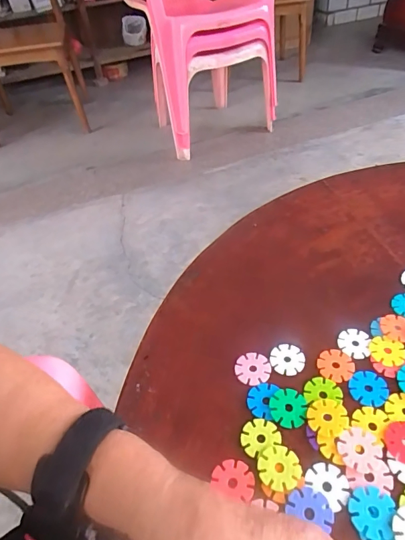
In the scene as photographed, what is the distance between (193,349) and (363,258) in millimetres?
221

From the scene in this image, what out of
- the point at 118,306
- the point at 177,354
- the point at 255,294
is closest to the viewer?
the point at 177,354

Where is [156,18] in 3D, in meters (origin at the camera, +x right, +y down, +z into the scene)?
(-0.159, -0.872, 1.340)

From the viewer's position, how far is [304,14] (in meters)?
1.849

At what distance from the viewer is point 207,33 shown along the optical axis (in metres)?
1.325

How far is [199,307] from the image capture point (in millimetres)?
430

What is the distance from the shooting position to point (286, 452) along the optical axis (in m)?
0.314

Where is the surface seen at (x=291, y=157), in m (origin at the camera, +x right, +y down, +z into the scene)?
(0.357, -0.452, 1.563)

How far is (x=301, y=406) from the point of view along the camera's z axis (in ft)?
1.113

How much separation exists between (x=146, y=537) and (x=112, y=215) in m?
1.245

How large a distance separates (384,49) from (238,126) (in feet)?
3.396

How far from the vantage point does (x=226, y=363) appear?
380 millimetres

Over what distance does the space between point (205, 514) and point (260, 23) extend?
157.3cm

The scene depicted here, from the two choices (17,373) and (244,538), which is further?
(17,373)

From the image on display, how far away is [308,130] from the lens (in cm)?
167.7

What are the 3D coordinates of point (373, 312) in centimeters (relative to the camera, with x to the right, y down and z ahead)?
(17.3, 4.1, 40.0)

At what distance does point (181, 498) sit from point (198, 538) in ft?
0.068

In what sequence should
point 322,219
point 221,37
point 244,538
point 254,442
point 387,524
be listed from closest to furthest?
point 244,538 → point 387,524 → point 254,442 → point 322,219 → point 221,37

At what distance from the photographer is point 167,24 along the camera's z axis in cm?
134.2

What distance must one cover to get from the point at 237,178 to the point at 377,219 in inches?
41.07

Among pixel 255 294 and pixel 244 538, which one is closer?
pixel 244 538

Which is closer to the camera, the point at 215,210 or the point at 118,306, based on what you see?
the point at 118,306

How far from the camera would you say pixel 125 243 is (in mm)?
1309
